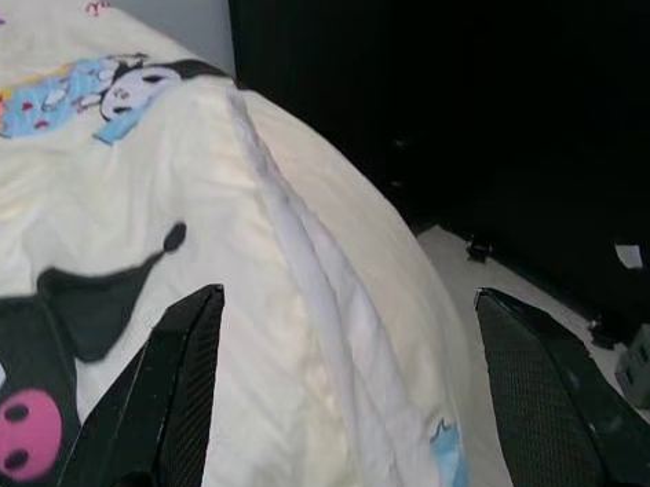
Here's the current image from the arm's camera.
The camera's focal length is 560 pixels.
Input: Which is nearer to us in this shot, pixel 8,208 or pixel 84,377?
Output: Pixel 84,377.
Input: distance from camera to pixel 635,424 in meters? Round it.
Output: 0.07 metres.
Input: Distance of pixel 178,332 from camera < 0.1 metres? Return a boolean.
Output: True
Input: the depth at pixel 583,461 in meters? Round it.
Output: 0.07 metres.
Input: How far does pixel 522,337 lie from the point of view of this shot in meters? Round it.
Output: 0.09 metres.
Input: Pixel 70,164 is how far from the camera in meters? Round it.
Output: 0.39 metres.
